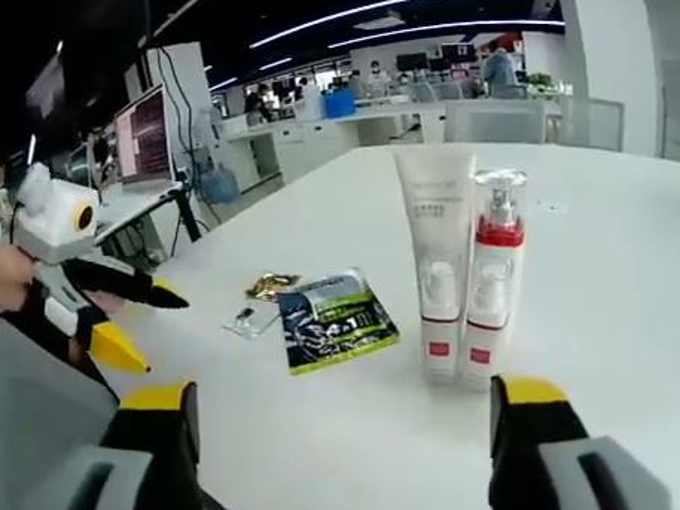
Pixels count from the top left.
From where this photo was taken, how far away is the pump bottle seen at x=493, y=277 in mm?

183

What's the difference between how far the spot at x=234, y=153 is and how far the spot at x=136, y=27 is from the camera in mm?

3194

How far from the camera would you say the spot at x=158, y=286 is in mm?

291

